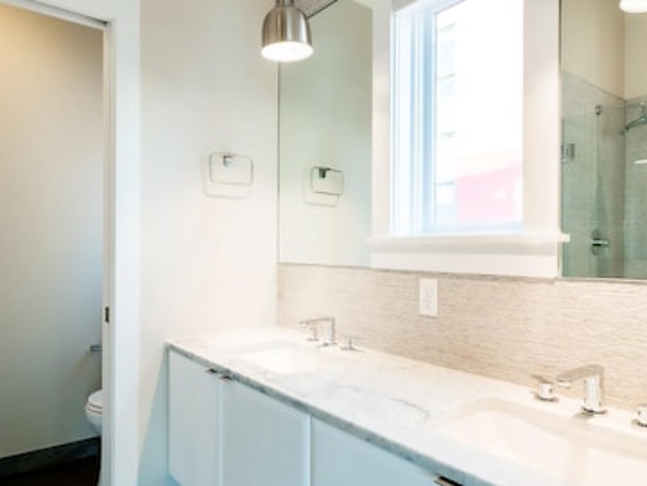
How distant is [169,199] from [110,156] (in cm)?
27

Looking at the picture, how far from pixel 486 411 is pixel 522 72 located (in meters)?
0.97

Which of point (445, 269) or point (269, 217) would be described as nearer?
point (445, 269)

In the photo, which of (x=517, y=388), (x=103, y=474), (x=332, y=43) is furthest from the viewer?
(x=332, y=43)

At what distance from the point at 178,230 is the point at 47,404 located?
1.40 meters

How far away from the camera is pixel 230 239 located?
6.78 feet

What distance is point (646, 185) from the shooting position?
119 centimetres

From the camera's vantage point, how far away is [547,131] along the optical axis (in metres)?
1.33

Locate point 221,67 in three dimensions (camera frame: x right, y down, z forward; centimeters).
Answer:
(-46, -77, 204)

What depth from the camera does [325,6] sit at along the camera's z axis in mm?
2085

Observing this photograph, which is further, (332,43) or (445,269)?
(332,43)

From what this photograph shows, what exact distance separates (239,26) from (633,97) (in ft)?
5.24

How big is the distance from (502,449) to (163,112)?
5.47 feet

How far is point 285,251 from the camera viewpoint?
221 cm

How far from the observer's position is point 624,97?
4.00 ft

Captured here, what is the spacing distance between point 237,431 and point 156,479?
67 centimetres

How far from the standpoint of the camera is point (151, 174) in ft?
5.97

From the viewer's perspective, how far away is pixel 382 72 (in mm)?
1810

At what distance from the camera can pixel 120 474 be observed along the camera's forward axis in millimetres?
1714

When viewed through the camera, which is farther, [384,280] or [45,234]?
[45,234]

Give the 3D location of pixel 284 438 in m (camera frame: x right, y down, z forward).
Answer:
(-0.11, 0.53, 1.24)

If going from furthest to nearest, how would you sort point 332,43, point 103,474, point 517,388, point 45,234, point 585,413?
point 45,234
point 332,43
point 103,474
point 517,388
point 585,413

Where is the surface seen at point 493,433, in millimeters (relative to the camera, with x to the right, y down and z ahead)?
(437, 496, 1217)
